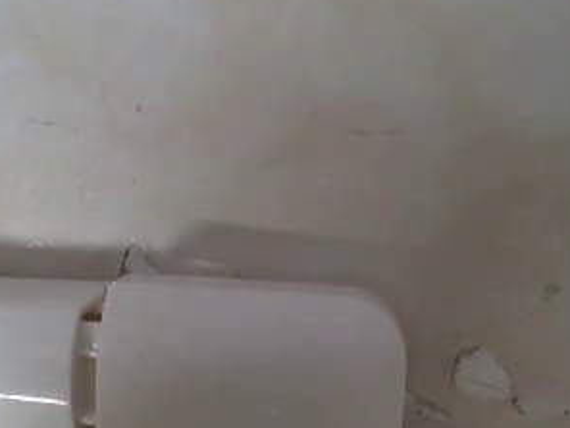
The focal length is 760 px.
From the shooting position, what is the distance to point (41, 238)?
0.106 meters

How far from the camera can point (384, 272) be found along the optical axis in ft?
0.322

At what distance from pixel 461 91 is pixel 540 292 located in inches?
1.04

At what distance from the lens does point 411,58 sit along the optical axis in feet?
0.306

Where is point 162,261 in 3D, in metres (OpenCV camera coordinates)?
(-0.017, 0.007, 0.104)

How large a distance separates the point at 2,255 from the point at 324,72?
0.052 meters

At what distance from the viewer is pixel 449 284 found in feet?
0.318

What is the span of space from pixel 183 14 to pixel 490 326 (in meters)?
0.055

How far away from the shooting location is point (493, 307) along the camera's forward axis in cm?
9.6

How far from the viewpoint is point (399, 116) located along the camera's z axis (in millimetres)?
95

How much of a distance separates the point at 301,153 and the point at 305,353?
0.026 meters

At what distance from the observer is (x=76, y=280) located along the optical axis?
0.104m

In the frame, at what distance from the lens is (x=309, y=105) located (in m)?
0.096

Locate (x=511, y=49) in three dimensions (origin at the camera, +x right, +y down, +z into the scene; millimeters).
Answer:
(26, -19, 91)

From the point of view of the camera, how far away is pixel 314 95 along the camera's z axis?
96 millimetres

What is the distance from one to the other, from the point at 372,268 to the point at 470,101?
0.024 m

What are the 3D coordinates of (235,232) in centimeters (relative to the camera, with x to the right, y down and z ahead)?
(-0.7, 0.3, 10.1)

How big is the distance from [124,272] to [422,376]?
43 millimetres
